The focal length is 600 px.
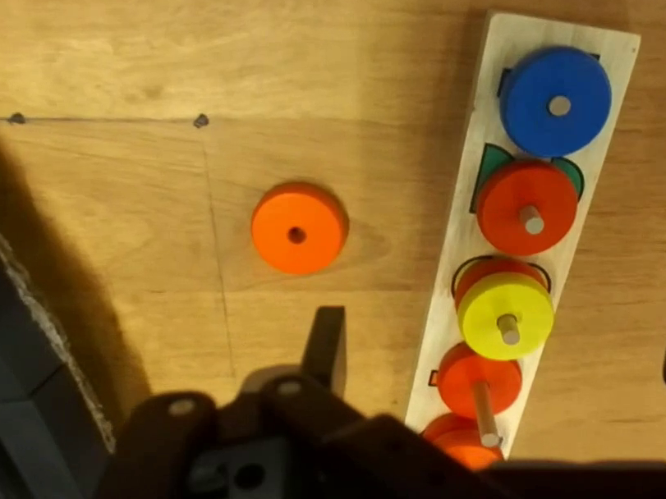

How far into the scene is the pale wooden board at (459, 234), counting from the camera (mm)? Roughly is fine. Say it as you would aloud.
Two hundred thirty-nine millimetres.
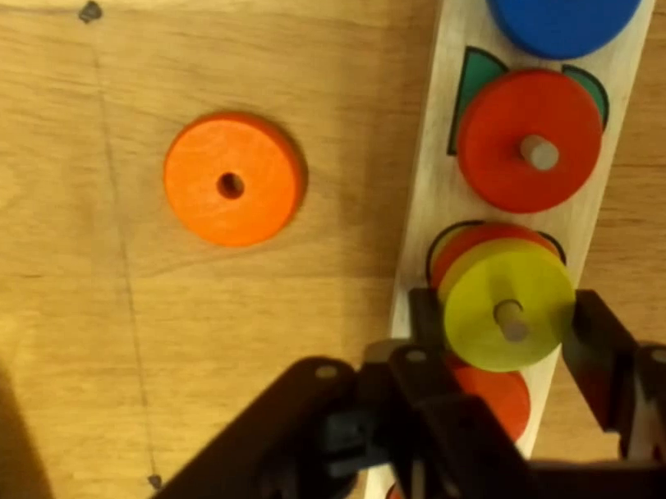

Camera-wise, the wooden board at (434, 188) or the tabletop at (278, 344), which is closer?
The wooden board.
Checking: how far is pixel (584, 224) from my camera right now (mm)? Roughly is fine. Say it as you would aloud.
One hundred sixty millimetres.
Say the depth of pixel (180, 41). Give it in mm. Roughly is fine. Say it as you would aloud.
One hundred sixty-six millimetres.
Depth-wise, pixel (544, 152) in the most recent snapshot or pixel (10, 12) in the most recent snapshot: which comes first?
Pixel (544, 152) in the most recent snapshot.
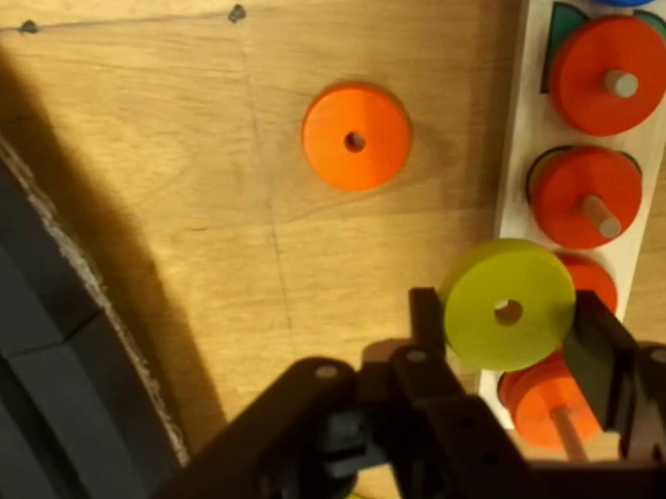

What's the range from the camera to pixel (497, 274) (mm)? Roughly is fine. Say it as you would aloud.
One hundred fifty-two millimetres.
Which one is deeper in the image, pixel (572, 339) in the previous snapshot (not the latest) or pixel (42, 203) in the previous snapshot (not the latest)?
Pixel (42, 203) in the previous snapshot (not the latest).
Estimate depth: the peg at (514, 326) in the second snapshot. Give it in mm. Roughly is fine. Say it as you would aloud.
One hundred forty-three millimetres.
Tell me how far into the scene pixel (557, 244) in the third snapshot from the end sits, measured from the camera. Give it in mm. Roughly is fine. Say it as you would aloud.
Two hundred thirty-six millimetres.
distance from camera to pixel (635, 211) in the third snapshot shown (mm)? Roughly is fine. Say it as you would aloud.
One hundred ninety-three millimetres.
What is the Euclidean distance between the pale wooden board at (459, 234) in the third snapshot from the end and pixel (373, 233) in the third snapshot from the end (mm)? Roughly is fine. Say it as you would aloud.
Thirty-seven millimetres.
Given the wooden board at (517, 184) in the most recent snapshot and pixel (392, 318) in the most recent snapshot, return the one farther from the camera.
Pixel (392, 318) in the most recent snapshot.
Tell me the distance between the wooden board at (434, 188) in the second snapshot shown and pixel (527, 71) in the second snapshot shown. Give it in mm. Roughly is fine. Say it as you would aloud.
Thirty-eight millimetres.
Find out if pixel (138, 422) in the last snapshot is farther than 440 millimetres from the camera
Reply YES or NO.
NO.
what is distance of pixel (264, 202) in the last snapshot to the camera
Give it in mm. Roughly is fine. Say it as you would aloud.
Two hundred thirty-two millimetres.
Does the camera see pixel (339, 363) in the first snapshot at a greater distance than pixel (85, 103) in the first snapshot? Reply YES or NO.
NO.
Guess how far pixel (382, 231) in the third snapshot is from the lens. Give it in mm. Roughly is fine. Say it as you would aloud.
Two hundred thirty-four millimetres.
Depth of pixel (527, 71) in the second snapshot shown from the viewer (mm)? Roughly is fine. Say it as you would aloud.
One hundred thirty-nine millimetres.
